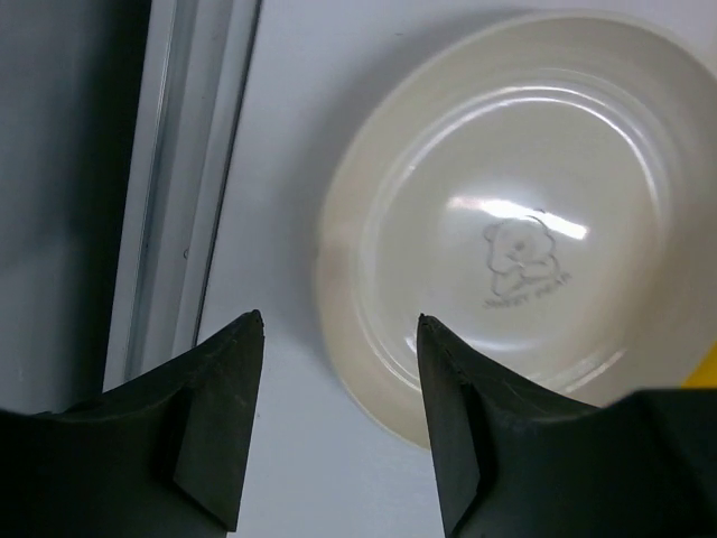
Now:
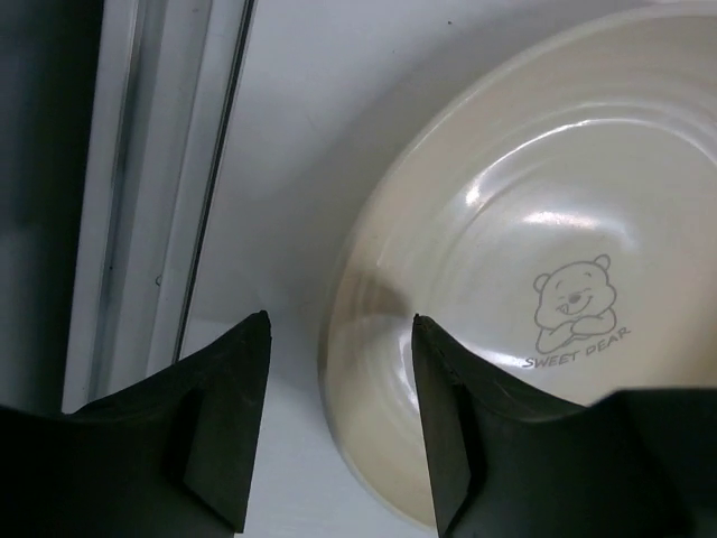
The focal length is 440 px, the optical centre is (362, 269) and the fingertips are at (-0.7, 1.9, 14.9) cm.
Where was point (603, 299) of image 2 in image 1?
[544, 247]
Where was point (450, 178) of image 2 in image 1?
[402, 154]
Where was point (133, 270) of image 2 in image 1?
[165, 247]
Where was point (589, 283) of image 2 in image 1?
[531, 233]
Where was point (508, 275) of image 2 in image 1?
[461, 227]
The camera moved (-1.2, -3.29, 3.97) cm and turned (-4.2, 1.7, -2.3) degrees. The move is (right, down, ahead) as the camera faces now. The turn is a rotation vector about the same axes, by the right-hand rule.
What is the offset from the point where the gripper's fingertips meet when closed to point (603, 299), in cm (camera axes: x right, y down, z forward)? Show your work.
Match in image 1: (544, 247)
Lens distortion: small
Corrected for the turn = (544, 247) rotated by (4.2, -1.7, 2.3) degrees = (531, 222)
Parallax in y = 222 - 299 = -77 px
Pixels from centre = 222 - 269 = -47 px
Depth = (focal length * move down - pixels from centre * move ahead) / parallax = (440 * (-3.29) - (-47) * 3.97) / (-77) = (-1447.6 - (-186.59)) / (-77) = -1261.01 / (-77) = 16.4 cm
Right of the camera = (x - centre x) * depth / focal length = (603 - 362) * 16.4 / 440 = 9.0 cm
Down from the camera = (y - centre y) * depth / focal length = (299 - 269) * 16.4 / 440 = 1.1 cm
From the fingertips = (right, down, depth) - fingertips = (9.0, 1.1, 16.4) - (-0.7, 1.9, 14.9) = (9.7, -0.8, 1.5) cm
Would the fingertips close on that exact spot? no
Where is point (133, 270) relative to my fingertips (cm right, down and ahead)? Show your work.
Match in image 1: (165, 247)
Lens distortion: small
Corrected for the turn = (165, 247) rotated by (4.2, -1.7, 2.3) degrees = (149, 206)
Parallax in y = 206 - 270 = -64 px
Pixels from centre = 206 - 269 = -63 px
Depth = (focal length * move down - pixels from centre * move ahead) / parallax = (440 * (-3.29) - (-63) * 3.97) / (-64) = (-1447.6 - (-250.11)) / (-64) = -1197.49 / (-64) = 18.7 cm
Right of the camera = (x - centre x) * depth / focal length = (133 - 362) * 18.7 / 440 = -9.7 cm
Down from the camera = (y - centre y) * depth / focal length = (270 - 269) * 18.7 / 440 = 0.0 cm
From the fingertips = (right, down, depth) - fingertips = (-9.7, 0.0, 18.7) - (-0.7, 1.9, 14.9) = (-9.0, -1.9, 3.8) cm
Would the fingertips close on that exact spot? no
